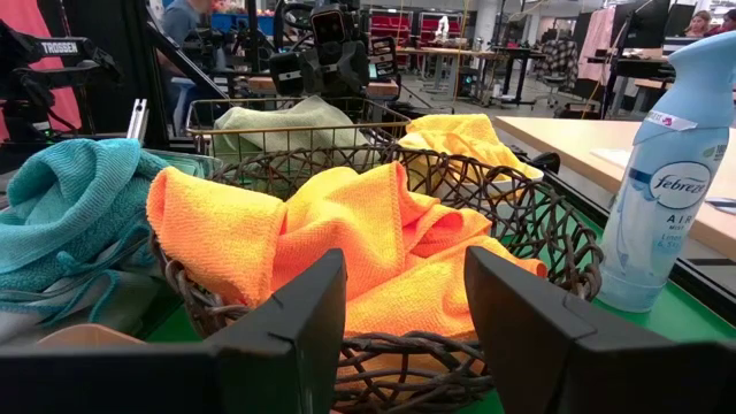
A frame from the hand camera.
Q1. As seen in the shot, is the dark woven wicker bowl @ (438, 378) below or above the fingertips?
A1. The dark woven wicker bowl @ (438, 378) appears below the fingertips in the shot.

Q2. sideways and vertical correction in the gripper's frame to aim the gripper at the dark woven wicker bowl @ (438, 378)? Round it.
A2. Right 1 inch, down 3 inches.

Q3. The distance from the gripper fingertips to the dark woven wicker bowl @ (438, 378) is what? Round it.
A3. 3 inches.

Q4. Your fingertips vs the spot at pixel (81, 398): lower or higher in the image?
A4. In the image, the fingertips appear higher than the spot at pixel (81, 398).

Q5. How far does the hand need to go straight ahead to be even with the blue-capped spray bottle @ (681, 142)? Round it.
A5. 8 inches.

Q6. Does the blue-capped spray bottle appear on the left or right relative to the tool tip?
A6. Right.

